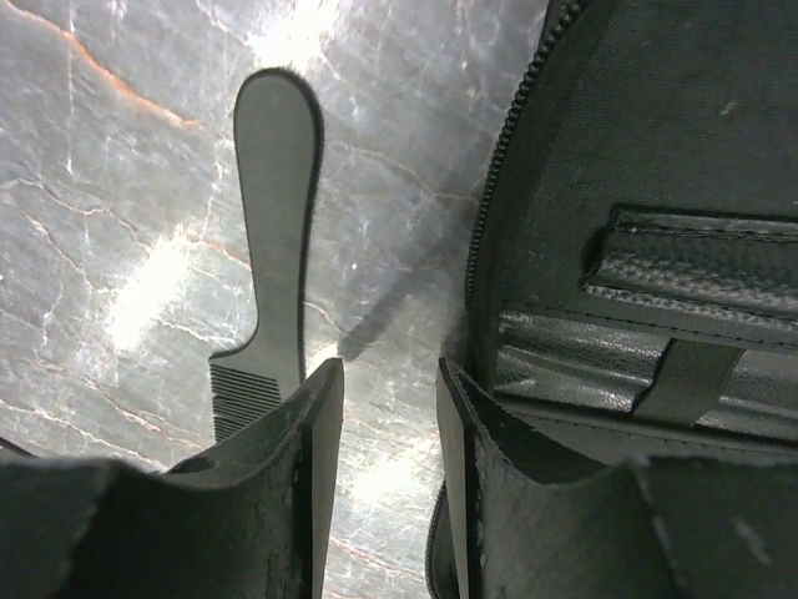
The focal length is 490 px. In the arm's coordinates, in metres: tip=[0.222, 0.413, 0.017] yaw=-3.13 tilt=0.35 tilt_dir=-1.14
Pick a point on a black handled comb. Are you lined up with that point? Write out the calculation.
Black handled comb: at (256, 374)
Where the gripper would land: (392, 358)
Gap right in the image ≈ -0.046 m
Gap up in the image ≈ -0.011 m
Image right, in the arm's axes = (cos(yaw), sin(yaw)) = (cos(-3.13), sin(-3.13)) = (-1.000, -0.012)
Image up, in the arm's axes = (-sin(yaw), cos(yaw)) = (0.012, -1.000)
Move = gap right · image right + gap up · image up = -0.046 · (-1.000, -0.012) + (-0.011) · (0.012, -1.000) = (0.046, 0.012) m
Target = tip + move = (0.222, 0.413) + (0.046, 0.012) = (0.268, 0.425) m
Distance to move = √(0.046² + 0.012²) = 0.048 m
Lined up (within 0.02 m)? 0.048 ≥ 0.02, so no
